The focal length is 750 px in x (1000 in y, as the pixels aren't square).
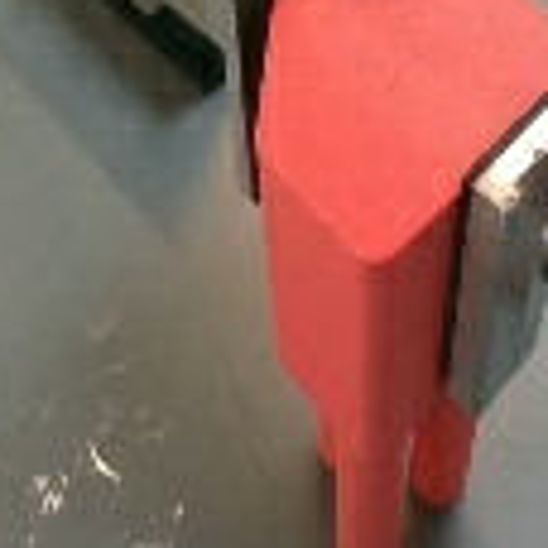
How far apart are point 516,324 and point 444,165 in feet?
0.094

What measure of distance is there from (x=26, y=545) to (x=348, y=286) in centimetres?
12.2

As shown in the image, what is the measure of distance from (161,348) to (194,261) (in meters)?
0.027

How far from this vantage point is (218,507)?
199mm

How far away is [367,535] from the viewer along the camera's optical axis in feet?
0.549

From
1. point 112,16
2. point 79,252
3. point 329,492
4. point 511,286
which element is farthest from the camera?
point 112,16

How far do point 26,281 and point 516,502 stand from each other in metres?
0.160

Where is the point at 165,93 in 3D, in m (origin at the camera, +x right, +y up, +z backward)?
(-0.039, 0.049, -0.290)

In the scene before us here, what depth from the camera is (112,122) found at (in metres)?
0.285

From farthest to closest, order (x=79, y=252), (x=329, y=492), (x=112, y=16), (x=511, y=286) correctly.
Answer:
(x=112, y=16)
(x=79, y=252)
(x=329, y=492)
(x=511, y=286)

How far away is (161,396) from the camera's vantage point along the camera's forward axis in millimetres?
219

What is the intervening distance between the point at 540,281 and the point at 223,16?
0.223 feet

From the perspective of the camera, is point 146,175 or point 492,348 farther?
point 146,175

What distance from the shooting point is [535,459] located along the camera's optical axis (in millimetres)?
196

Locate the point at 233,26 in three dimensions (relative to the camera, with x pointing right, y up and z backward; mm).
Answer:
(-7, 33, -143)

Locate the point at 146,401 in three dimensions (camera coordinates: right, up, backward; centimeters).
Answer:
(-3.6, -2.8, -21.9)

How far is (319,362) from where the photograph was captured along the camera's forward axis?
14.0cm

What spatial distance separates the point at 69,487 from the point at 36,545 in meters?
0.015

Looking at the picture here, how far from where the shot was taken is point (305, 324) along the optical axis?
139 millimetres

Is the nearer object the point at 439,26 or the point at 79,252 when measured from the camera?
the point at 439,26

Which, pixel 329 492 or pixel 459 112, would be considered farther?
pixel 329 492

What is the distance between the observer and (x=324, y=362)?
5.46 inches

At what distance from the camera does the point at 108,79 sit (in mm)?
298
